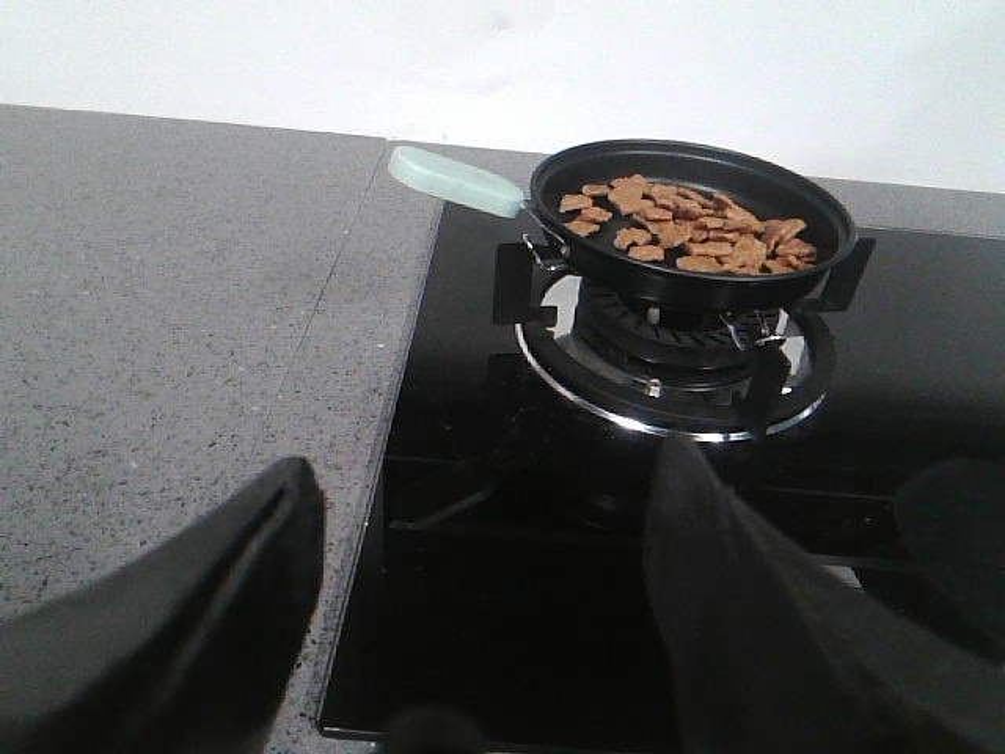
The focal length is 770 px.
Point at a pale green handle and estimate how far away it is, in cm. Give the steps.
Position in the image: (448, 179)
Edges: (389, 160), (522, 204)
Span in the image = sqrt((522 - 389)**2 + (204 - 160)**2) = 140 px
Actual span ~ 6.3 cm
Depth = focal length * actual span / span in the image = 770 * 6.3 / 140 = 34.6 cm
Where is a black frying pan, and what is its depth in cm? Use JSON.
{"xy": [770, 189], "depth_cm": 44.8}
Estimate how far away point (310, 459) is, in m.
0.35
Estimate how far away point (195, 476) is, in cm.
34.2
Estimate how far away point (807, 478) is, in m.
0.36
